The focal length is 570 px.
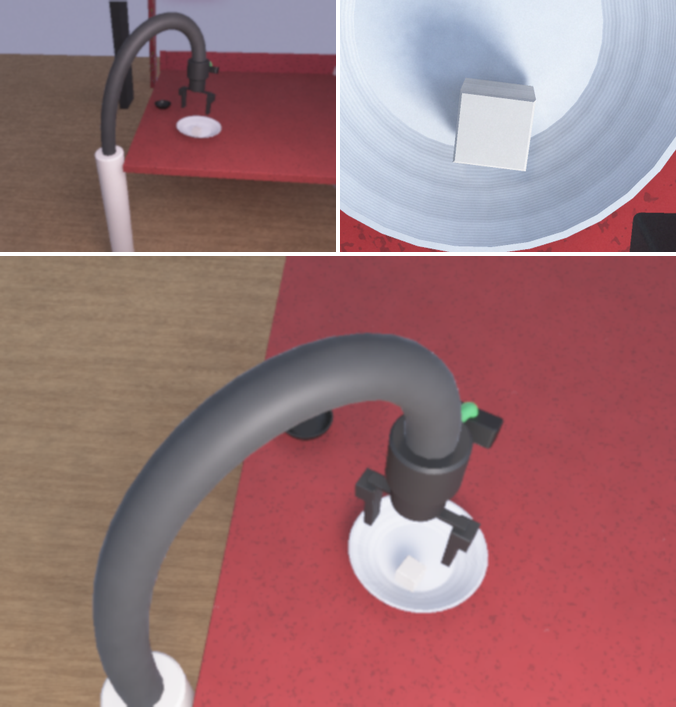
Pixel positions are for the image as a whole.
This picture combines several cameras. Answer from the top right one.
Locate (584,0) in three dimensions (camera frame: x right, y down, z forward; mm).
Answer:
(30, -48, 222)

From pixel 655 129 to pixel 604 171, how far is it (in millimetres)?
26

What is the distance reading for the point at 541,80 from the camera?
9.05 inches

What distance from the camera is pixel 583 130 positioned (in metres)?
0.231

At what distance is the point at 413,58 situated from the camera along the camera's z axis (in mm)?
228

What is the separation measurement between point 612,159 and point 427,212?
0.077m

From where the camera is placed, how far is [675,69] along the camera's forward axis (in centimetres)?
21.3

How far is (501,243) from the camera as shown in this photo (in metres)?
0.226

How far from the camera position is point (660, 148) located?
0.710 feet

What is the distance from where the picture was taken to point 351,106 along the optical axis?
22.8 cm

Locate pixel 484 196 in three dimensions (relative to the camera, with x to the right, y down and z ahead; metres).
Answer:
(-0.010, 0.029, 0.233)

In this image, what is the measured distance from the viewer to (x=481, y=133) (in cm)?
20.6

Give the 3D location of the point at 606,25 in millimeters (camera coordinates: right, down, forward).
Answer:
(39, -39, 224)

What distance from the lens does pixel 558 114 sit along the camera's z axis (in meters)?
0.233
